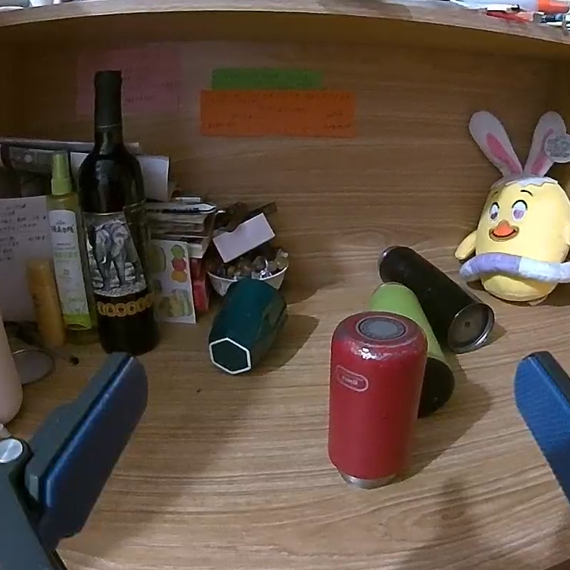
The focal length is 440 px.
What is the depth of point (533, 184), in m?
0.56
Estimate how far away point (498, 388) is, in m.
0.41
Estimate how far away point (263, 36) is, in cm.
49.5
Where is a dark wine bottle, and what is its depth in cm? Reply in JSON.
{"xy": [113, 218], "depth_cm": 38.7}
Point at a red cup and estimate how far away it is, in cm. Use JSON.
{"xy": [377, 348], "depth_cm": 25.1}
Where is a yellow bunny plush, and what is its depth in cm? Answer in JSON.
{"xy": [526, 231], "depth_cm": 54.5}
